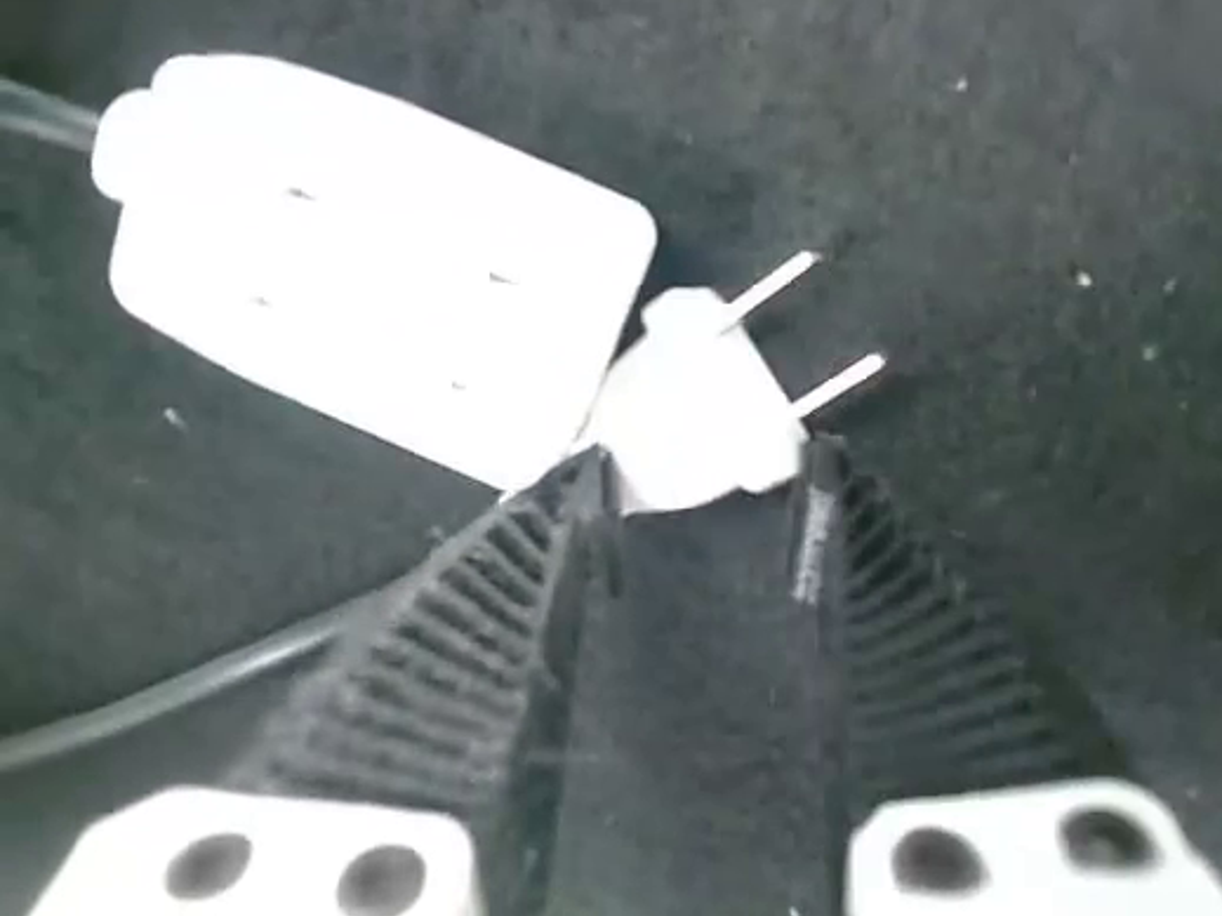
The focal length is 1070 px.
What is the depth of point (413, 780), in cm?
8.4
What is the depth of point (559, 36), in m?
0.11
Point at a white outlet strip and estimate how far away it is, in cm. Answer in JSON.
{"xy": [377, 279], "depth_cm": 11.0}
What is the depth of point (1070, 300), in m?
0.12
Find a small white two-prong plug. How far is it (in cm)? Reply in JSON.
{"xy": [698, 410], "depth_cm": 11.7}
